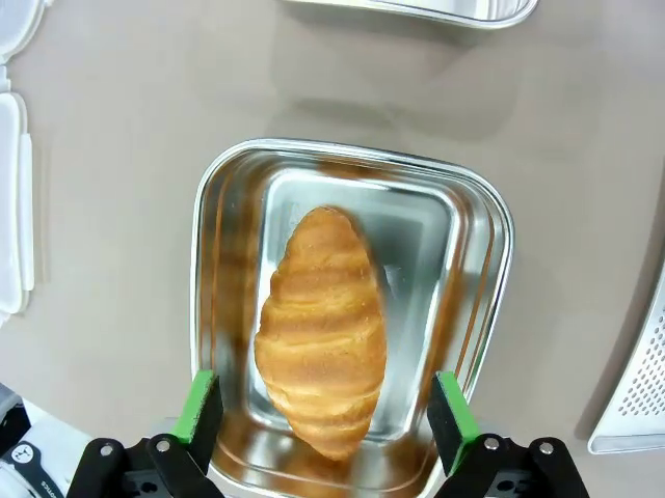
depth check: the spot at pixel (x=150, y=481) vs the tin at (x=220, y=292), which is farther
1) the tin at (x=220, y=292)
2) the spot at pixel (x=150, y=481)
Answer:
1
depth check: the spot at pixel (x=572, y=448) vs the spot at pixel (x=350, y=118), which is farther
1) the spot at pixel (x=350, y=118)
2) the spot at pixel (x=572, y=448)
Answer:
2
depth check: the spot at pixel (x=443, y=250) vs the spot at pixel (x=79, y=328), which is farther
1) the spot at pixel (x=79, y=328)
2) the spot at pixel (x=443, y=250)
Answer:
1
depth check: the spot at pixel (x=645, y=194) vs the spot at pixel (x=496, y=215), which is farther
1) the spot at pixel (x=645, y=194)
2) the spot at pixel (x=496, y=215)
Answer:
1
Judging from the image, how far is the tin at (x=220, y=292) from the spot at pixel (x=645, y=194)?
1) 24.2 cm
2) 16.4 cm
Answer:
1
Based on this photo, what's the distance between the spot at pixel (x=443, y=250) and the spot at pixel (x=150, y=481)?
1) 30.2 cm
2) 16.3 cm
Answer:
2
